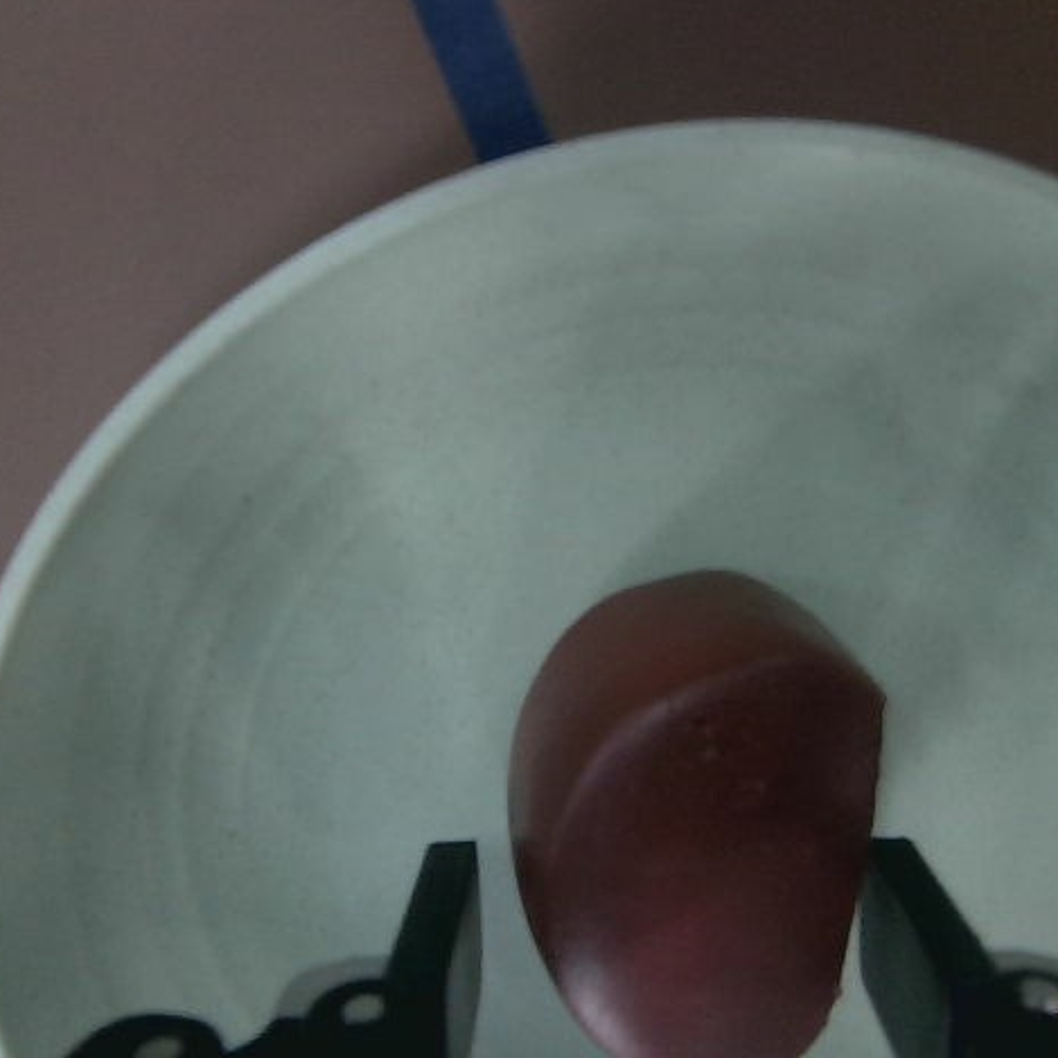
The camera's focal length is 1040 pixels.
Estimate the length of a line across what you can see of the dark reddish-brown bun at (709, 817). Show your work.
Real size: about 4.5 cm
Edge pixels: (510, 801), (869, 831)
Apparent size = sqrt((869 - 510)^2 + (831 - 801)^2) = 360 px
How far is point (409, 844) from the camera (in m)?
0.157
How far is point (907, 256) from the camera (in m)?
0.128
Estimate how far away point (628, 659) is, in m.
0.127
